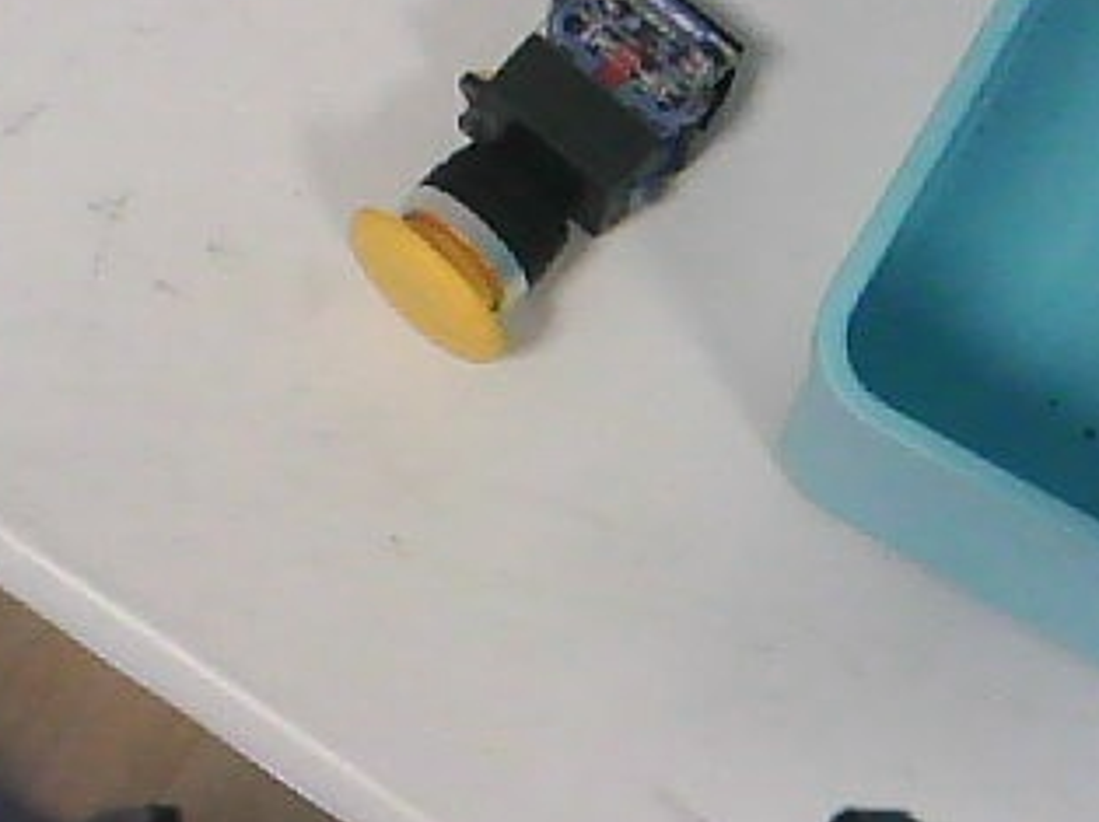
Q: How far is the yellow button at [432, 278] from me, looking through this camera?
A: approx. 31.1 cm
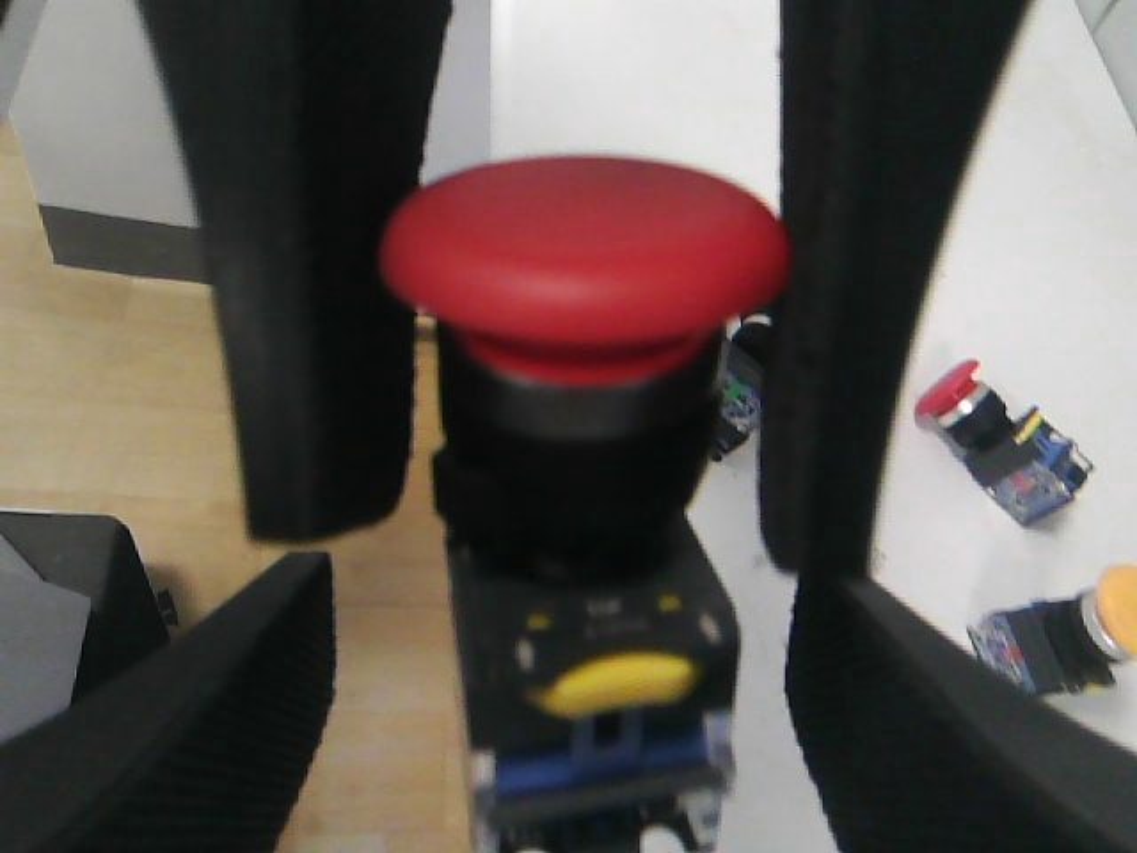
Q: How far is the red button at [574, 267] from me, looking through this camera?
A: approx. 6.9 cm
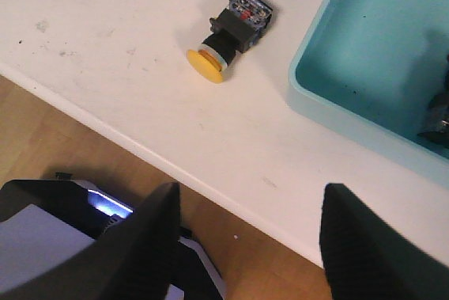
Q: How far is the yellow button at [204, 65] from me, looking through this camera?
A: approx. 31.2 cm
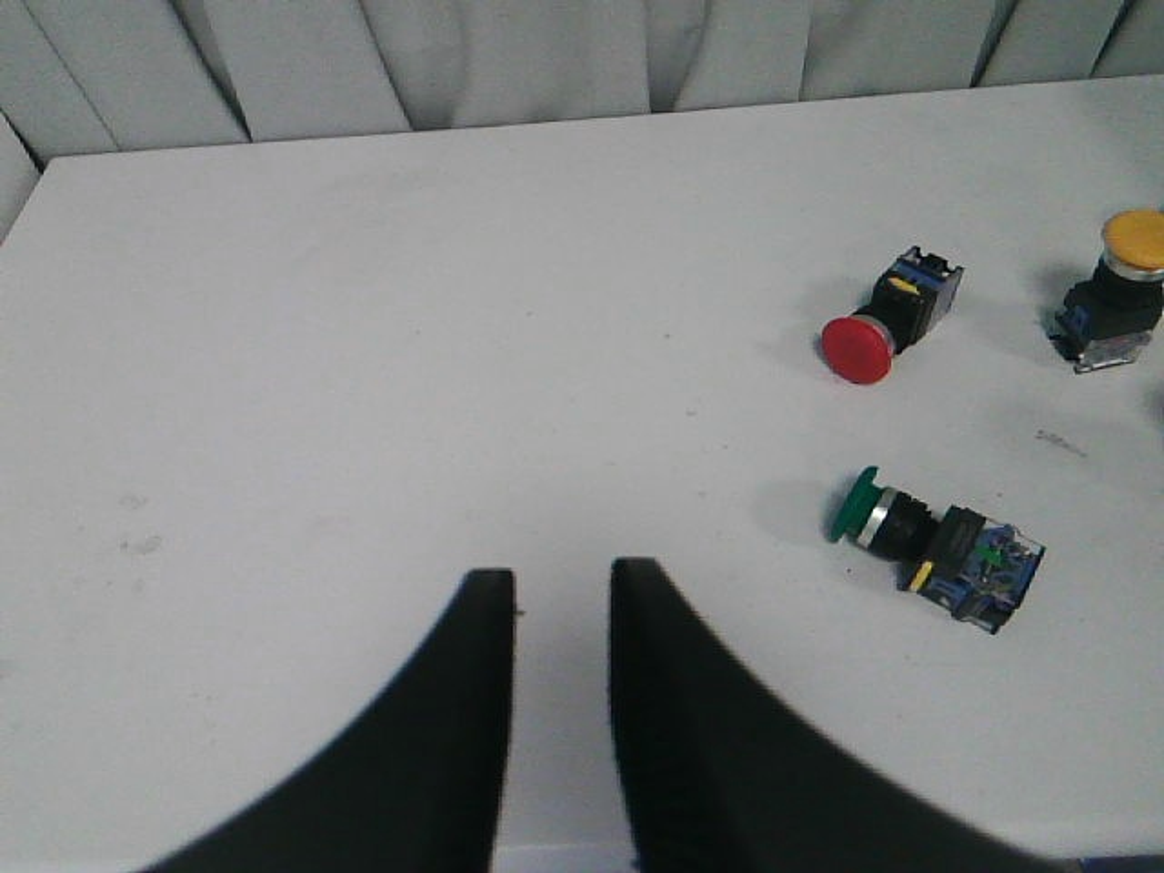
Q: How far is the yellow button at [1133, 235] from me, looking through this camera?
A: approx. 40.8 cm
